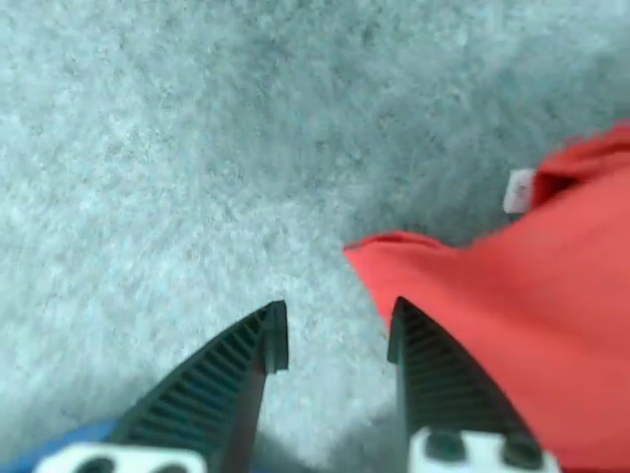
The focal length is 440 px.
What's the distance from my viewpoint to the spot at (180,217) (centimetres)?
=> The depth is 16.8 cm.
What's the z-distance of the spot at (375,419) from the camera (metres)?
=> Close to 0.180 m.
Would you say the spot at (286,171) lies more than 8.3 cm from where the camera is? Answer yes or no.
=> Yes.
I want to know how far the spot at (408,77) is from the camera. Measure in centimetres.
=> Looks like 14.6 cm.
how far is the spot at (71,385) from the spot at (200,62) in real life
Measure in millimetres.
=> My estimate is 147 mm.
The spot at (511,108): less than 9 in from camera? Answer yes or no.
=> Yes.
